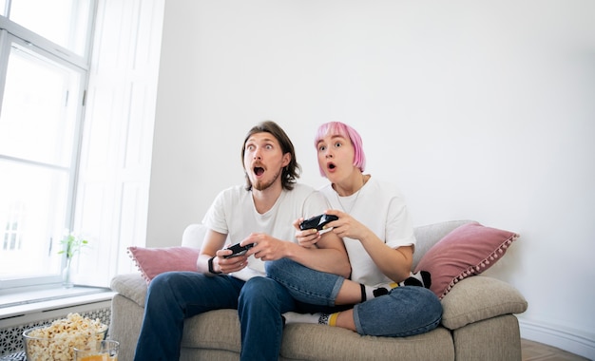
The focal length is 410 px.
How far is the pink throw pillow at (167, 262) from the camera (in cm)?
170.5
